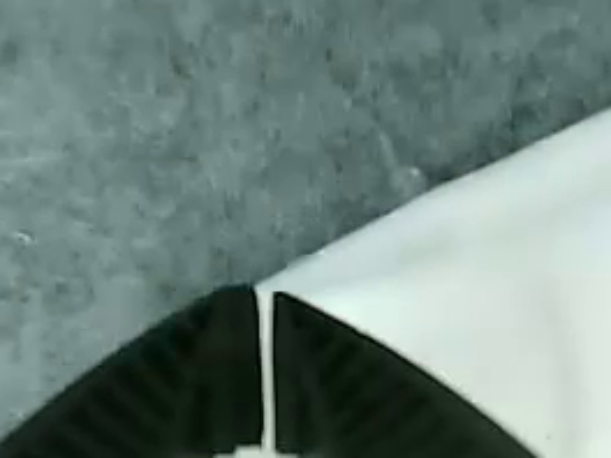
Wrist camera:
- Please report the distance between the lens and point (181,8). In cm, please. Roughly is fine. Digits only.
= 18
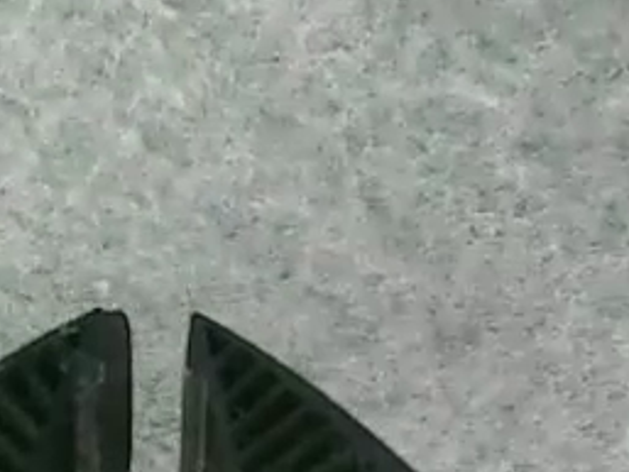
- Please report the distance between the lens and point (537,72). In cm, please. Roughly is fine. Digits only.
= 19
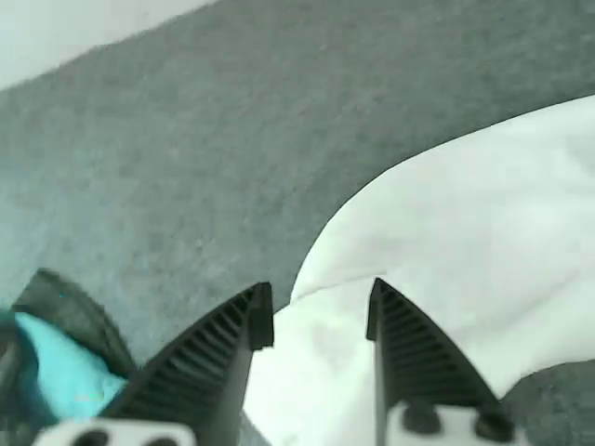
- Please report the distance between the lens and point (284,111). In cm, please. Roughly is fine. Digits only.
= 34
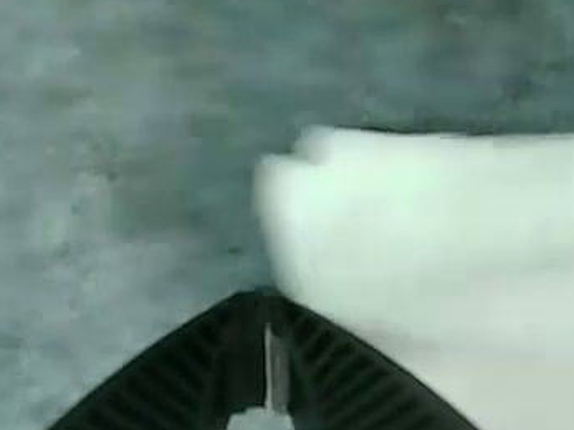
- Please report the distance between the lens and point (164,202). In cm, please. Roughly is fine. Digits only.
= 12
